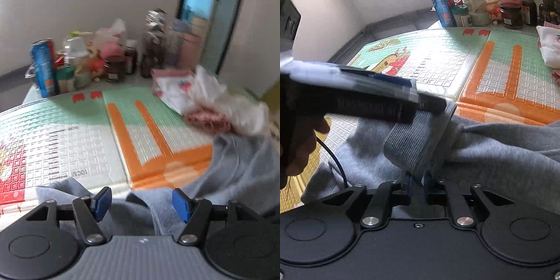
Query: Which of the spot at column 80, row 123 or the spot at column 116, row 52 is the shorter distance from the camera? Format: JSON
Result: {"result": "spot at column 80, row 123"}
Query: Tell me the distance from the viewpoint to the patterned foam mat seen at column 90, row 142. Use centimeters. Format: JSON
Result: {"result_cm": 30.0}
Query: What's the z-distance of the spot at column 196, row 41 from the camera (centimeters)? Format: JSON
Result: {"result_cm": 52.2}
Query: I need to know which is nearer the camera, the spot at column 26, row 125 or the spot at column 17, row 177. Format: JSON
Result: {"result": "spot at column 17, row 177"}
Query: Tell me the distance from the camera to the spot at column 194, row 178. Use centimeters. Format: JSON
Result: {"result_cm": 26.2}
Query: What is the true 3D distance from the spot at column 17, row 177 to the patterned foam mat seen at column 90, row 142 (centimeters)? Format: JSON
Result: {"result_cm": 16.0}
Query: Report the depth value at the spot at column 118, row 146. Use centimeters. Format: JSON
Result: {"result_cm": 30.0}
